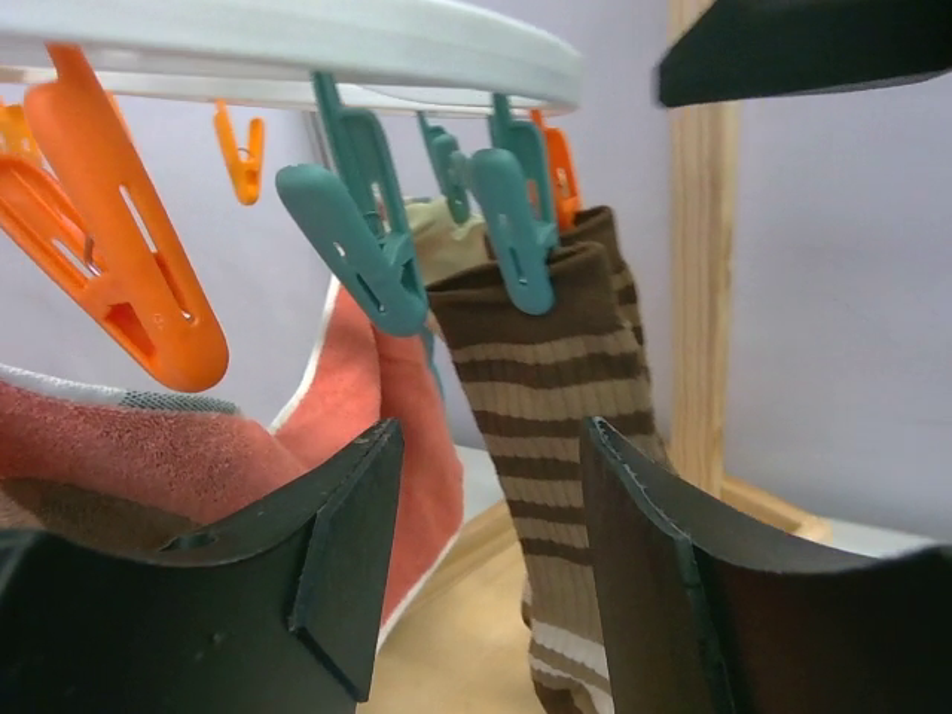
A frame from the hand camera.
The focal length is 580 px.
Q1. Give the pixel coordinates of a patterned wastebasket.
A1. This image doesn't seem to have a patterned wastebasket in it.

Q2. How far forward until the jaws are level with the teal clothespin at (513, 208)?
A2. 0.063 m

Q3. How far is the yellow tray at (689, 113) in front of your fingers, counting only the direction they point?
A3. I can't answer that: there isn't a yellow tray in the photo.

